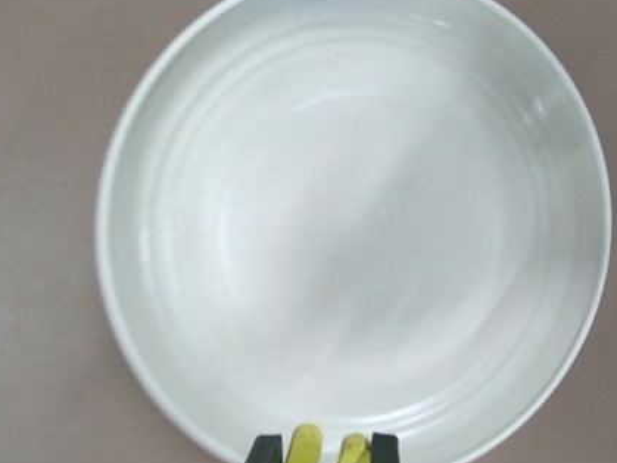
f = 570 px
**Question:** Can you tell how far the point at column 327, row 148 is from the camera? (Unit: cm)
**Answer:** I'd estimate 22.9 cm.

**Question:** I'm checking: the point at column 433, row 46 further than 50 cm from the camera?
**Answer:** no

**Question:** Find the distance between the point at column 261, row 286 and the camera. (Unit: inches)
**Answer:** Somewhere near 9.0 in.

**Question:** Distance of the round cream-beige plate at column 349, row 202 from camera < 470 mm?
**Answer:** yes

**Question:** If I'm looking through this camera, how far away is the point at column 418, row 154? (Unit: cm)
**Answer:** 23.4 cm, roughly.

